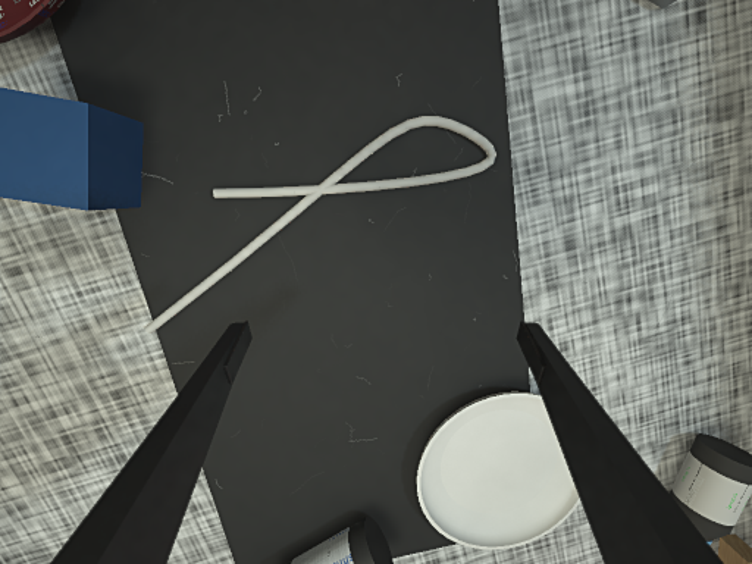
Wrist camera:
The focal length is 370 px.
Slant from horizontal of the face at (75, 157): 0 deg
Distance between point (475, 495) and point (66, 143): 37.4 cm
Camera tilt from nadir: 14 deg
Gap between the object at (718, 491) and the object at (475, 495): 8.6 cm
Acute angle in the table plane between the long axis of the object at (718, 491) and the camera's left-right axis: 76 deg
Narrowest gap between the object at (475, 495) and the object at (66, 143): 26.3 cm
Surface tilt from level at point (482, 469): 0 deg
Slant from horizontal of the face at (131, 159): 90 deg
